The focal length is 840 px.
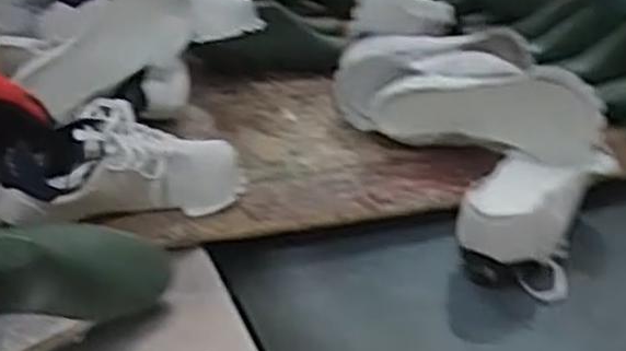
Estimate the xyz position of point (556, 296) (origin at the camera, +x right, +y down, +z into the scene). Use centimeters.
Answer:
(26.1, 13.1, 93.7)

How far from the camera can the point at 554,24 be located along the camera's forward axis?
1.470 metres

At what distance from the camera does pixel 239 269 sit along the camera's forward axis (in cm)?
91.5

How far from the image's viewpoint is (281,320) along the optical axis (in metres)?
0.871

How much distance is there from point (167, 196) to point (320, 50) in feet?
1.898

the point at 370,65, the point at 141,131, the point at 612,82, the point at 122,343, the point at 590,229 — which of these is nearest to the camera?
the point at 122,343

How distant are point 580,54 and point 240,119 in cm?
56.7

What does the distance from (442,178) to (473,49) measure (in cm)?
27.1

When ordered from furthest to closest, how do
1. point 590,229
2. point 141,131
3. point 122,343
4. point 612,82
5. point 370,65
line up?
point 612,82, point 370,65, point 590,229, point 141,131, point 122,343

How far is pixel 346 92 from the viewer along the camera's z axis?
118.7 cm

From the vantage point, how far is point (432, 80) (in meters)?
1.156

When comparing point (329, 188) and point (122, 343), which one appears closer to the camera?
point (122, 343)

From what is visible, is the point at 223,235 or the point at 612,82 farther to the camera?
the point at 612,82

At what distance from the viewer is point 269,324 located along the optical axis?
34.03 inches

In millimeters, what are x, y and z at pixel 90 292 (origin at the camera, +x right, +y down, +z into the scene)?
(-209, 110, 778)

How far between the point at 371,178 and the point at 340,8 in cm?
63.1

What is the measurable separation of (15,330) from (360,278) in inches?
14.52

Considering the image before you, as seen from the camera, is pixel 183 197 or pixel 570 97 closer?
pixel 183 197

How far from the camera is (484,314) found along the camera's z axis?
2.985ft

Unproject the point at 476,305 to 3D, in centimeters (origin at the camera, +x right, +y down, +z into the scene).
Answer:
(17.3, 13.9, 92.1)

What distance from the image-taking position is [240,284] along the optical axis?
2.980ft

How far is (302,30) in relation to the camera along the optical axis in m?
1.453

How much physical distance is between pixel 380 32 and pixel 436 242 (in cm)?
43.9
